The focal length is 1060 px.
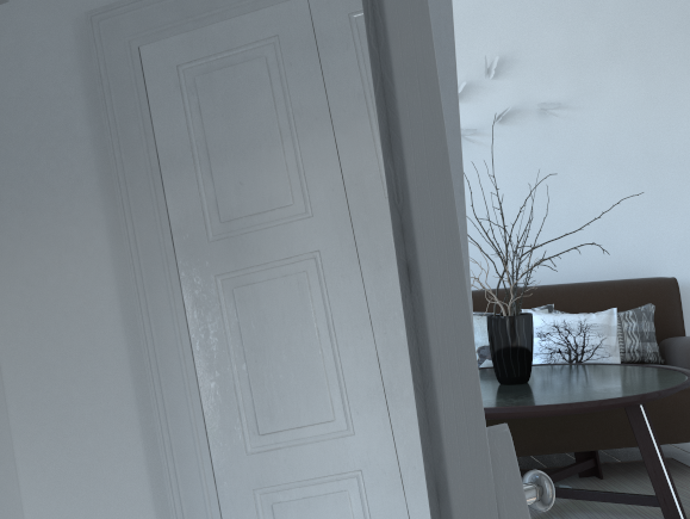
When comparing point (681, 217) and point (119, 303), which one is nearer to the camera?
point (119, 303)

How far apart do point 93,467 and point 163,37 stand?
232mm

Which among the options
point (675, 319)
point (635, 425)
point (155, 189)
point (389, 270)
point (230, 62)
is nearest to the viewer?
point (155, 189)

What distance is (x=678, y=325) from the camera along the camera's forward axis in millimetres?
5184

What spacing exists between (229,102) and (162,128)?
0.05 m

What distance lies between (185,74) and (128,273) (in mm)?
118

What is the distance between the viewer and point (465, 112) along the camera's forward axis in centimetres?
540

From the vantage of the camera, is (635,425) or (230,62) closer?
(230,62)

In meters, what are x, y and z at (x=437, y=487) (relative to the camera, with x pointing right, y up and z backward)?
(0.06, -0.14, -0.66)

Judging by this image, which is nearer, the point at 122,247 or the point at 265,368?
the point at 122,247

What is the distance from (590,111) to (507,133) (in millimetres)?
448

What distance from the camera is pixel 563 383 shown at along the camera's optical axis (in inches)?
157

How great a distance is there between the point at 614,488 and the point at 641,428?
678 millimetres

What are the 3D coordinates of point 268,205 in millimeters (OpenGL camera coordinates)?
(-44, 31, -608)

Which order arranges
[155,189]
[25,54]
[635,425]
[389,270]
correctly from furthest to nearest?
[635,425], [389,270], [155,189], [25,54]

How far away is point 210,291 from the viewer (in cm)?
58

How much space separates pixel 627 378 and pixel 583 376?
0.22 metres

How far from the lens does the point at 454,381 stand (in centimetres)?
66

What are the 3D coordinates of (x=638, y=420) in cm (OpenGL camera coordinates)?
(105, -58, -376)

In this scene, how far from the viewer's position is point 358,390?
63cm

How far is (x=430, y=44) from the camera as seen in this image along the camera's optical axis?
692 mm

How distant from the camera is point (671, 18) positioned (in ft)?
17.9

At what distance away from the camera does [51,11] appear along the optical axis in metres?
0.54
